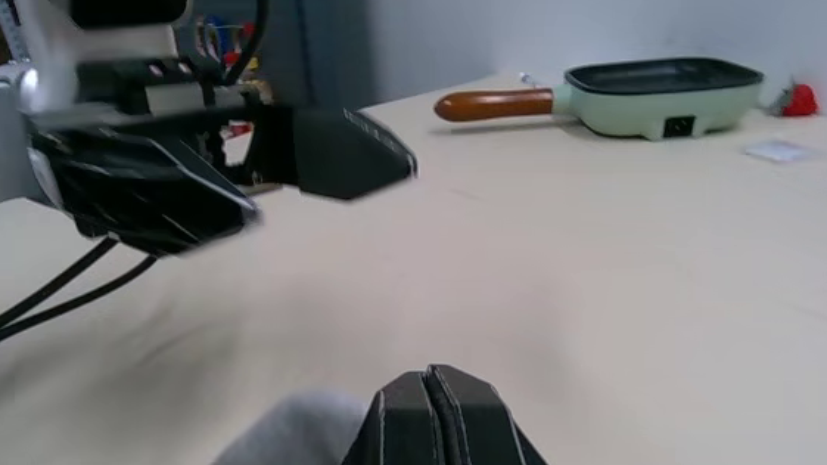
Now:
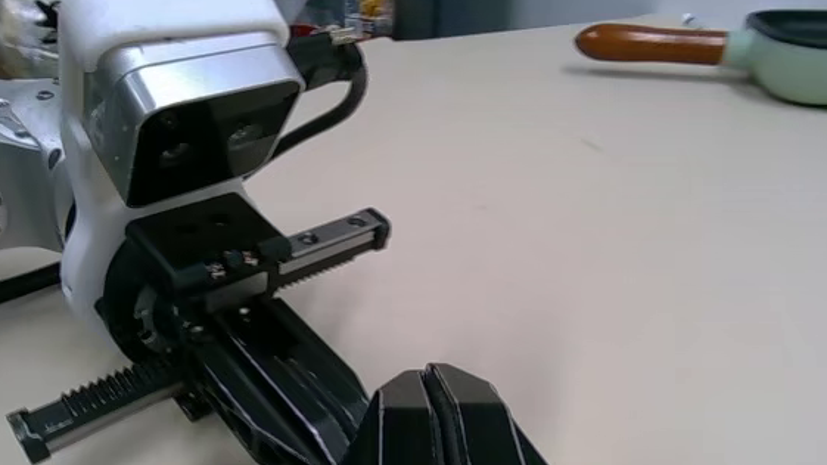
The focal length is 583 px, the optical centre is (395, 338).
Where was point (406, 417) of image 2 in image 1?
on the gripper
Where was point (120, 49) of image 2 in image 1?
moved
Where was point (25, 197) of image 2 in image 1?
moved
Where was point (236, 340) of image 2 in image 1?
moved
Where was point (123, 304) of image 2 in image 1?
moved
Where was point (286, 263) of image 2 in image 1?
moved
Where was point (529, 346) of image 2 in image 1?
hidden
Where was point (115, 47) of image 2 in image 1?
moved
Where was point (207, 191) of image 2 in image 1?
moved
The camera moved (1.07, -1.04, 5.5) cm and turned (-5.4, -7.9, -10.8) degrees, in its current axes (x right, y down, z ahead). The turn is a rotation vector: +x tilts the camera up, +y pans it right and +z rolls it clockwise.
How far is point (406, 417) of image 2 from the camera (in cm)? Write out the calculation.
In image 1: it moves with the camera, so can't triangulate
Depth ≈ 7.5 cm
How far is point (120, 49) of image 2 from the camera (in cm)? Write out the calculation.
In image 1: it moved, so can't triangulate
Depth ≈ 11.3 cm
